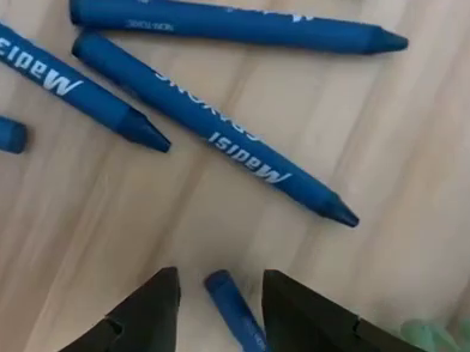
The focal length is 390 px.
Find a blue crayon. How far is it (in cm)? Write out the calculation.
Location: (239, 144)
Endpoints: (78, 38), (357, 223)
Size in the image = √((357 - 78)² + (223 - 38)²) = 335 px
Real size ≈ 8.6 cm
Distance from the camera = focal length × real size / size in the image = 390 × 8.6 / 335 = 10.0 cm
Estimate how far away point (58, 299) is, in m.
0.105
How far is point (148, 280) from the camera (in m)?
0.097
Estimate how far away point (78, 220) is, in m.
0.102
